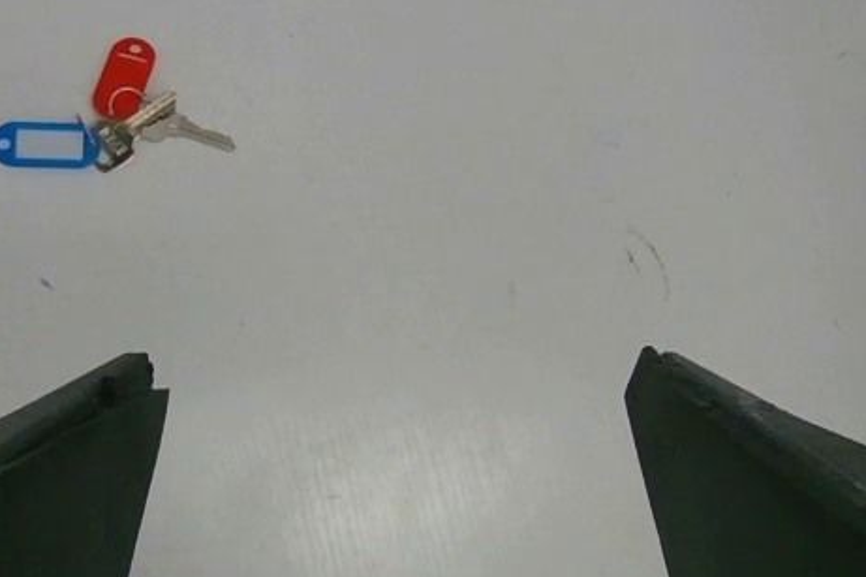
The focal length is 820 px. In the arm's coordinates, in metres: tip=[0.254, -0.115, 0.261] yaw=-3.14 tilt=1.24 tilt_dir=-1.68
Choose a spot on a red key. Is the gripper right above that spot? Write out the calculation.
Red key: at (126, 81)
Spot straight below the gripper: (256, 484)
Offset right in the picture ≈ -0.077 m
Offset up in the picture ≈ 0.190 m
Picture right, in the arm's axes = (cos(yaw), sin(yaw)) = (cos(-3.14), sin(-3.14)) = (-1.000, -0.002)
Picture up, in the arm's axes = (-sin(yaw), cos(yaw)) = (0.002, -1.000)
Move = offset right · picture right + offset up · picture up = -0.077 · (-1.000, -0.002) + 0.190 · (0.002, -1.000) = (0.077, -0.190) m
Target = tip + move = (0.254, -0.115) + (0.077, -0.190) = (0.331, -0.305) m
Length of the move = √(0.077² + (-0.190)²) = 0.205 m
Lined up (within 0.02 m)? 0.205 ≥ 0.02, so no
